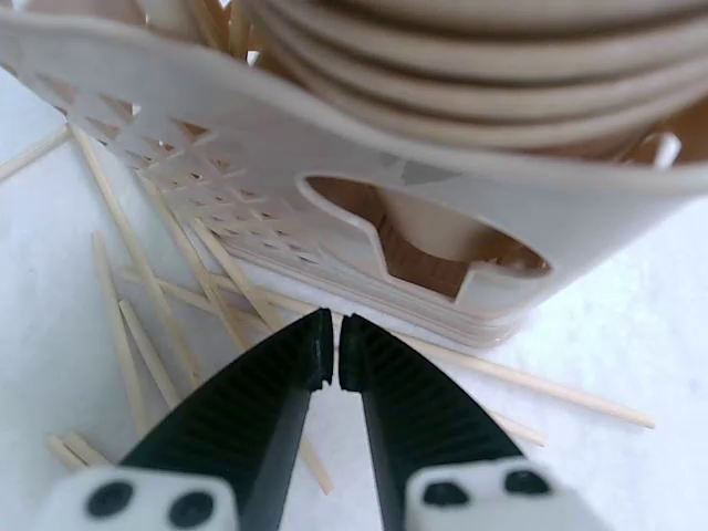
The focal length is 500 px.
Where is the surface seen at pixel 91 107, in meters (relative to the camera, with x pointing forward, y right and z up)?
(0.104, -0.057, 0.033)

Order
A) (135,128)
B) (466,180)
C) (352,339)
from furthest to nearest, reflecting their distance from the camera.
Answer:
(352,339), (135,128), (466,180)

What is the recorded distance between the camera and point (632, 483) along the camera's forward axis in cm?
18.9

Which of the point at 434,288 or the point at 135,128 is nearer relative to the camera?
the point at 135,128

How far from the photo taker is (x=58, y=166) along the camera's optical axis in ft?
0.851

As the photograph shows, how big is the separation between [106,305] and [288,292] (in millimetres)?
86

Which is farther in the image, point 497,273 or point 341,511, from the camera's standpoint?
point 341,511

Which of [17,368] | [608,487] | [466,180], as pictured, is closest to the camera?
[466,180]

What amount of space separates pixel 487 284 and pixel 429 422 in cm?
4.0

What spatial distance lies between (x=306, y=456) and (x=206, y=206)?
111mm

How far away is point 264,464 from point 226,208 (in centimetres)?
8.4

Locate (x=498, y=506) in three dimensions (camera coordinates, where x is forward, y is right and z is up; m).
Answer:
(0.073, 0.019, -0.035)

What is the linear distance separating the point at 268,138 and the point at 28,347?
21.1 centimetres

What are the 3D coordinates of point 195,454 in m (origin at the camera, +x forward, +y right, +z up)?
(0.085, -0.029, -0.032)

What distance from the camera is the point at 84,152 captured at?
0.260 metres

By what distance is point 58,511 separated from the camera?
0.225 feet

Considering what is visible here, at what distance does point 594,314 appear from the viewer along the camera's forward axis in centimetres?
20.7

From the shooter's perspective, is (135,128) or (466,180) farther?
(135,128)

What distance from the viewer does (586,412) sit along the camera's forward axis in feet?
0.648

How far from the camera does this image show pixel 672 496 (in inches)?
7.32

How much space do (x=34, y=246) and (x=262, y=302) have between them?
12.3 cm

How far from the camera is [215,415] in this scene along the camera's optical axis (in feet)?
0.314

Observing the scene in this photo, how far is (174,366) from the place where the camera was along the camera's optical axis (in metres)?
0.222
